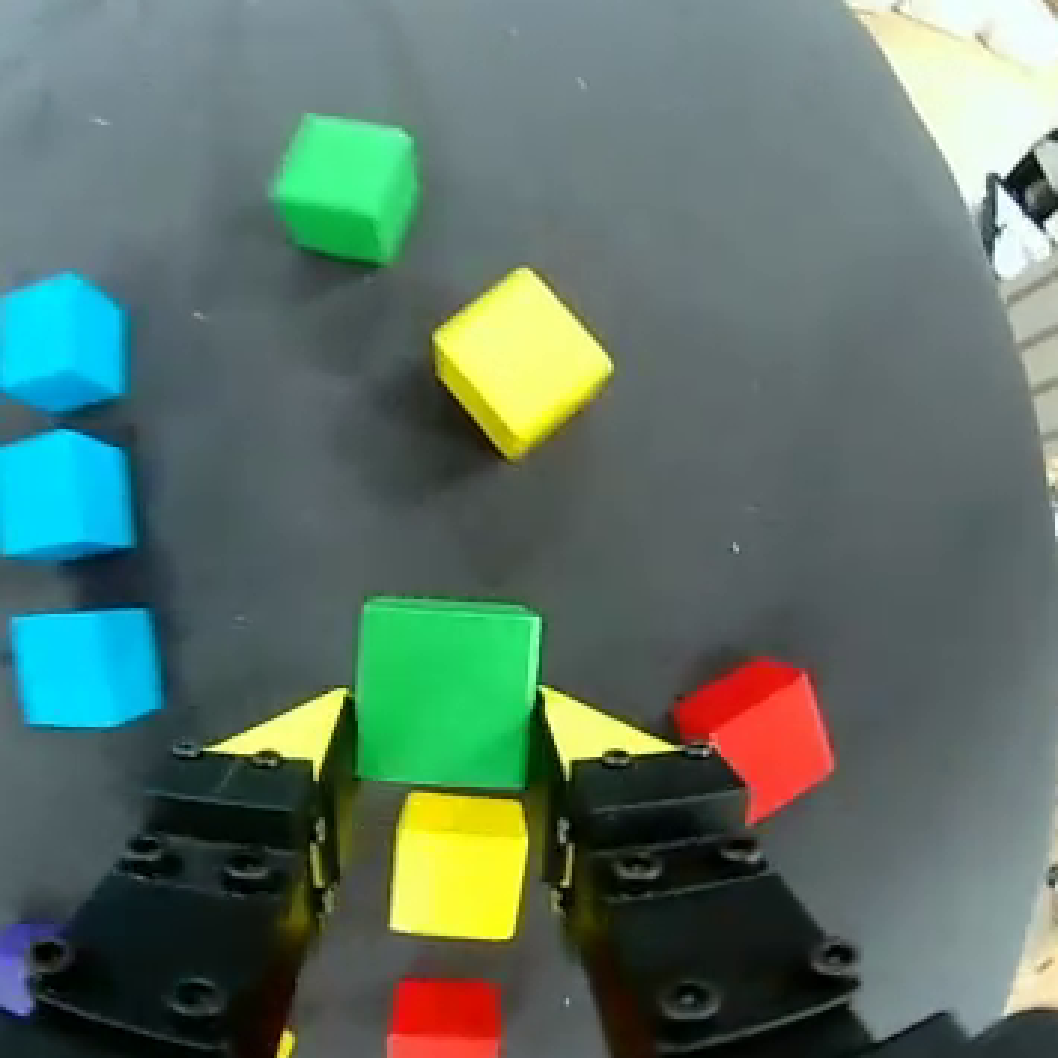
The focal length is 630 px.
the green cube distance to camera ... 10.2cm.
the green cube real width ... 3.2cm.
